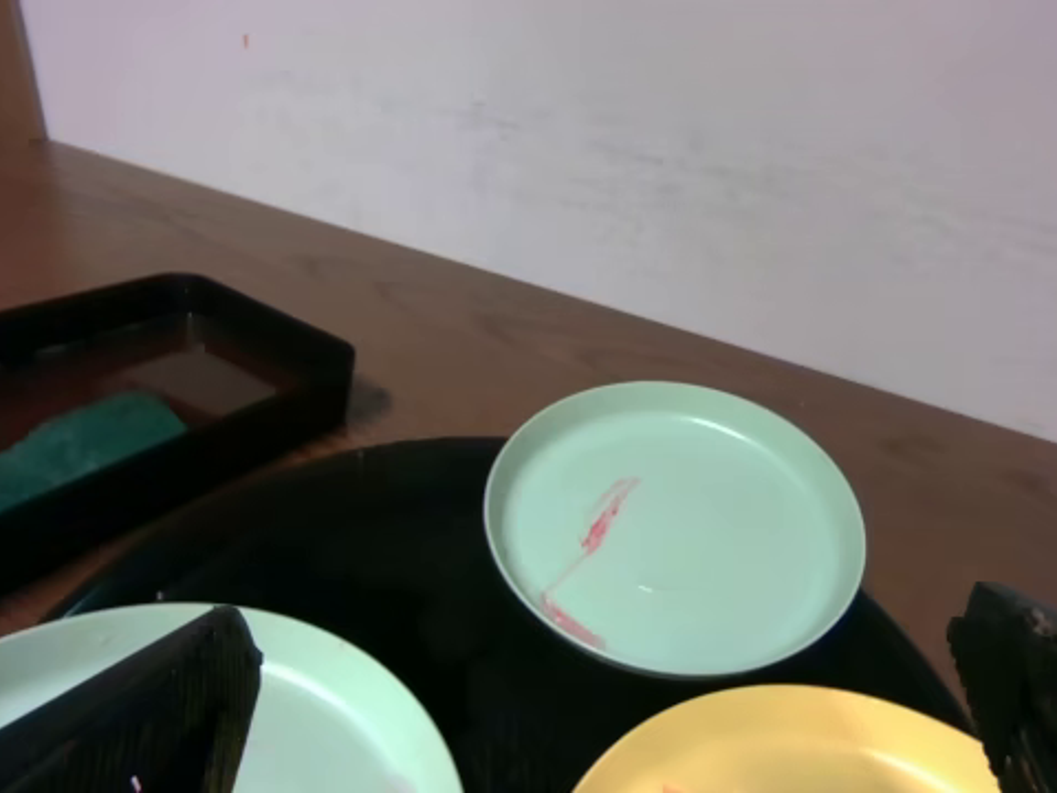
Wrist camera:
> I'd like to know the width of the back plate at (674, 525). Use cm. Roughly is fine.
Around 18 cm, I'd say.
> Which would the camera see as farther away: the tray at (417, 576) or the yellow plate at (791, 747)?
Farther: the tray
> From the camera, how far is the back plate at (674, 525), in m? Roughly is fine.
The depth is 0.36 m.
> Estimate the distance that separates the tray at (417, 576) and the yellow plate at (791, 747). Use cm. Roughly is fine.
Estimated: 17 cm.
